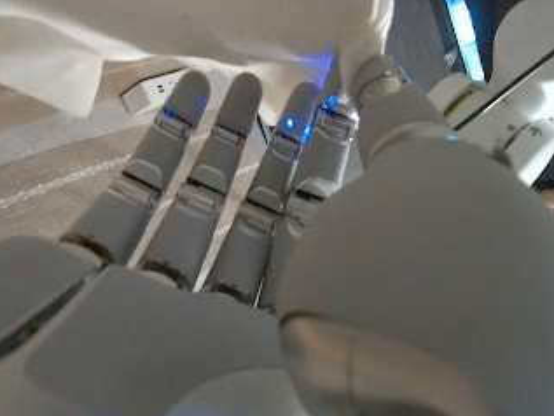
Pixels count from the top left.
Measured from the camera, point (53, 187) is 65.4 centimetres away.
Measured from the camera, point (441, 7) is 169.6 centimetres away.
Measured from the camera, point (32, 201) is 62.3 centimetres away.
Measured from the camera, point (418, 58) is 183.2 centimetres away.
Measured from the camera, point (114, 93) is 76.5 centimetres away.
Measured point to point, point (53, 187) and point (32, 201) are 4.2 centimetres apart.
